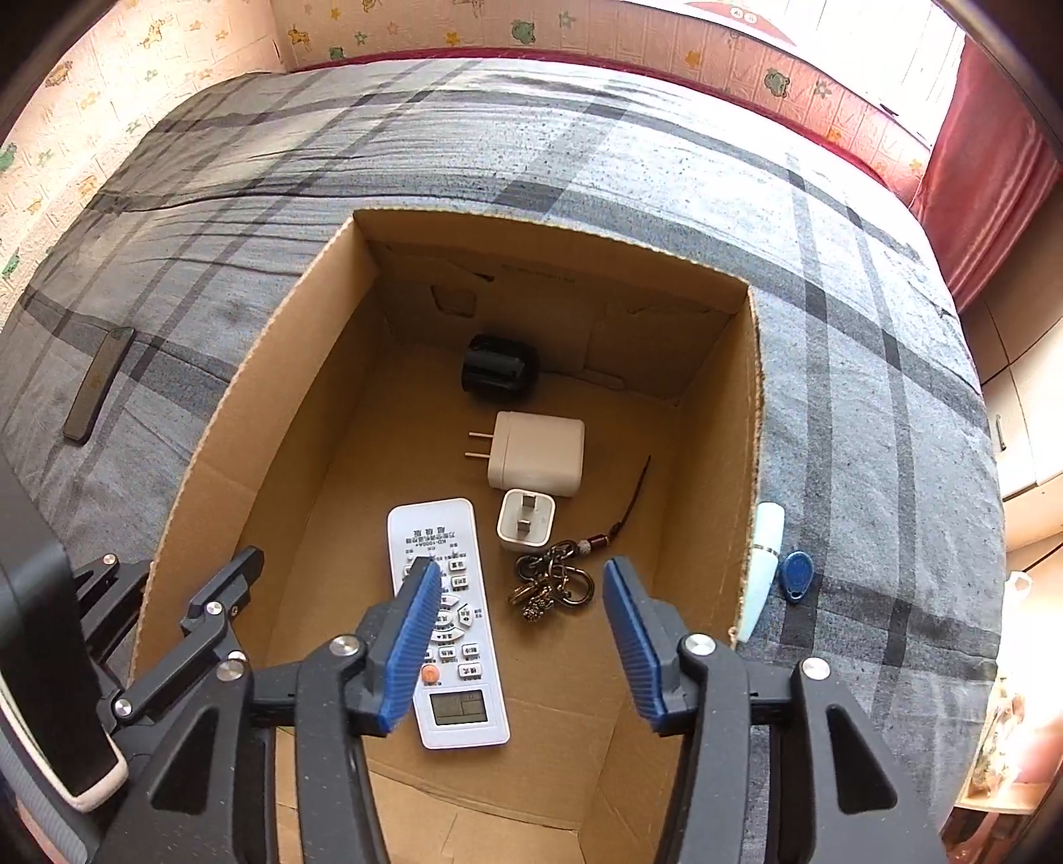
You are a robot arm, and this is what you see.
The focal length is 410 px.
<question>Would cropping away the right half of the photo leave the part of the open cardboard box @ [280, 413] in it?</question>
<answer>Yes.</answer>
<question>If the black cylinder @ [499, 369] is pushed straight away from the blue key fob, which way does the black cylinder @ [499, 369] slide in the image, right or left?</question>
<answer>Left.</answer>
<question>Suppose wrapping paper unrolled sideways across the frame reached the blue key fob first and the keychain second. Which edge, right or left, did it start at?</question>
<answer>Right.</answer>
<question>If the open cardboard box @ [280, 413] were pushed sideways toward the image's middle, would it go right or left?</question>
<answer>Right.</answer>
